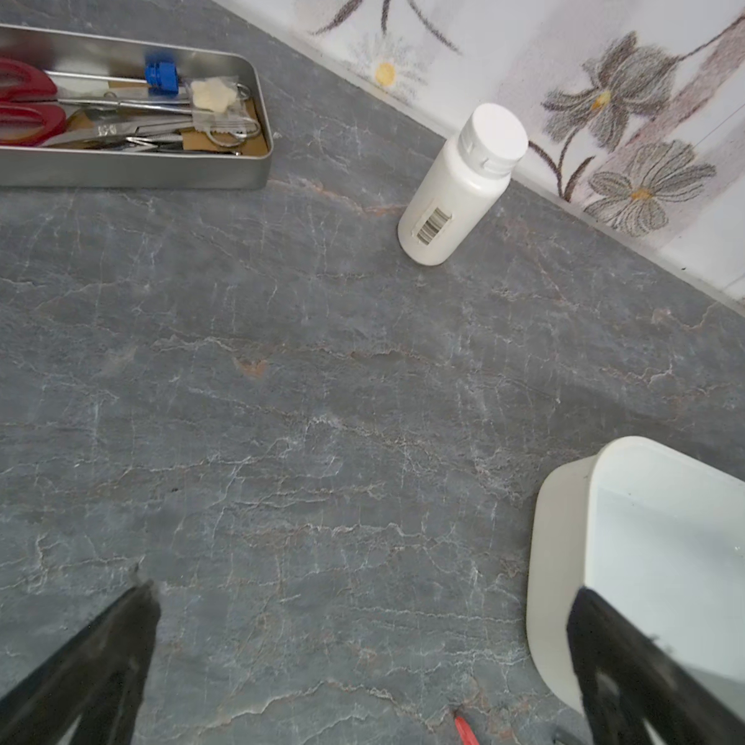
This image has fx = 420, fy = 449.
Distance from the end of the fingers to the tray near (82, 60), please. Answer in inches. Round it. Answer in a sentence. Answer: Right now, the tray near (82, 60) is 14 inches from the gripper tips.
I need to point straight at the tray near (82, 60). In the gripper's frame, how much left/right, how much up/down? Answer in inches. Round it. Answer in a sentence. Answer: The in-plane displacement from the gripper axis to the tray near (82, 60) amounts to 7 inches to the left and 5 inches up.
